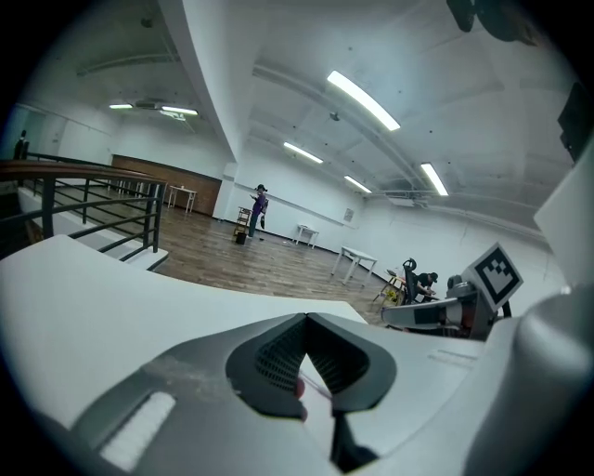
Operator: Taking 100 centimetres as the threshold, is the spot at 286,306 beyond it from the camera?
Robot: nope
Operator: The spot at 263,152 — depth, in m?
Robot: 4.344 metres
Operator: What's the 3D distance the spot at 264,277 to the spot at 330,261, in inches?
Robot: 116.6 inches
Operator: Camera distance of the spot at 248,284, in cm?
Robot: 174.7 centimetres
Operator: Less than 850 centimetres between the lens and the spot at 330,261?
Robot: yep
